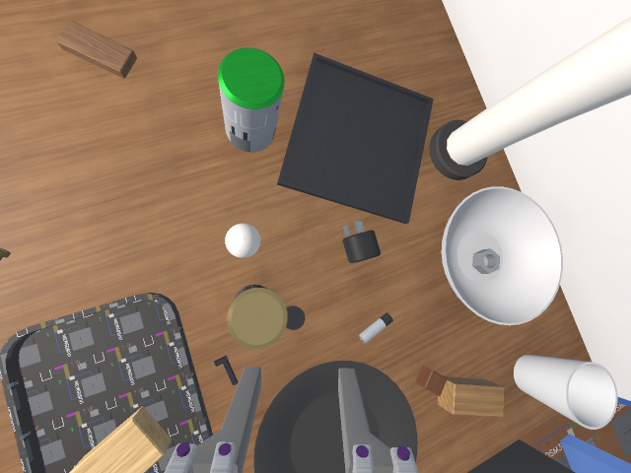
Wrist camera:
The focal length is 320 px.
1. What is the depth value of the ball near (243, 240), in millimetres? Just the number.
375
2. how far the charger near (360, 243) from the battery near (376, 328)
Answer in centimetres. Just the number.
11.7
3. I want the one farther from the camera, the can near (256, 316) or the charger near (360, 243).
charger
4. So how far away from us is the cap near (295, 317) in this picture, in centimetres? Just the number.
40.6
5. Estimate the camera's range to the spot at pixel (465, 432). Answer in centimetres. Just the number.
44.8
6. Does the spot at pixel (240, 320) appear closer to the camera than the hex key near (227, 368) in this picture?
Yes
